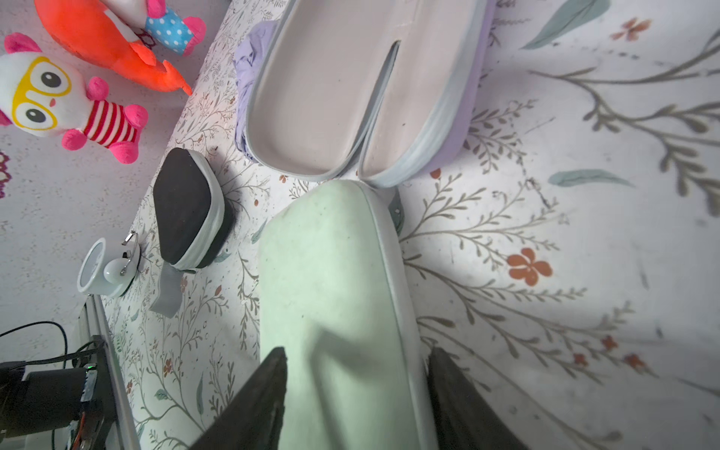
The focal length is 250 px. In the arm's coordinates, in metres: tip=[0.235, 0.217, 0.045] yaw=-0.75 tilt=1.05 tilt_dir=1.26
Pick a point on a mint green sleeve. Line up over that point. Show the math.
Mint green sleeve: at (335, 293)
Where the gripper would land: (358, 363)
Gap right in the picture ≈ -0.003 m
Gap up in the picture ≈ 0.023 m
Picture right, in the arm's axes = (cos(yaw), sin(yaw)) = (cos(-0.75), sin(-0.75)) = (0.732, -0.682)
Picture up, in the arm's axes = (-sin(yaw), cos(yaw)) = (0.682, 0.732)
Move = gap right × picture right + gap up × picture up = -0.003 × (0.732, -0.682) + 0.023 × (0.682, 0.732) = (0.013, 0.019) m
Goal = tip + move = (0.235, 0.217) + (0.013, 0.019) = (0.248, 0.236) m
Length of the move = √(0.013² + 0.019²) = 0.023 m
Lined up before moving (within 0.02 m)? 0.023 ≥ 0.02, so no
